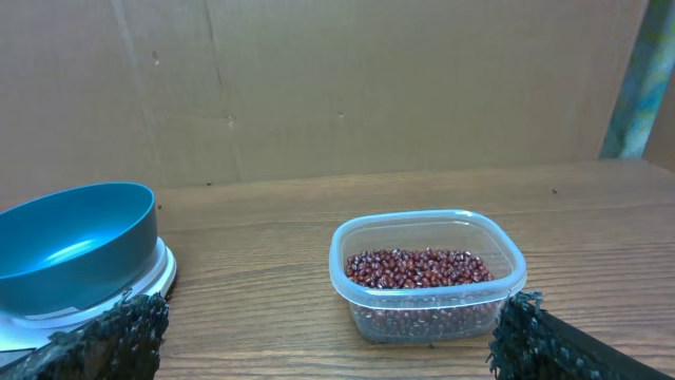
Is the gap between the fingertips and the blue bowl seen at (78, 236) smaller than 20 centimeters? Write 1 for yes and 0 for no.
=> 0
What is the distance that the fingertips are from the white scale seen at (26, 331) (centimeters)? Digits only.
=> 36.2
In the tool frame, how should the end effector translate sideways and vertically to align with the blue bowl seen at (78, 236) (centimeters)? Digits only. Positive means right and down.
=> -29.8, 14.3
